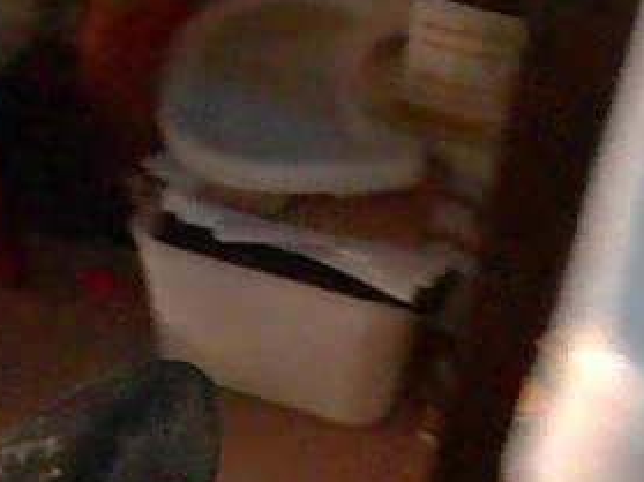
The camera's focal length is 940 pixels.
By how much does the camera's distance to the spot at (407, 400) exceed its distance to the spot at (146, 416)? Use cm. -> 98.7 centimeters.
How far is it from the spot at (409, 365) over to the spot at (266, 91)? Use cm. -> 33.5 centimeters.
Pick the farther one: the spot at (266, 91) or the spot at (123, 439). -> The spot at (266, 91).
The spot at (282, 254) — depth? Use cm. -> 94.0 centimeters.
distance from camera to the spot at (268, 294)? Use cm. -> 95.3 centimeters.
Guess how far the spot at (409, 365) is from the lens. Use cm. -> 100.8 centimeters.
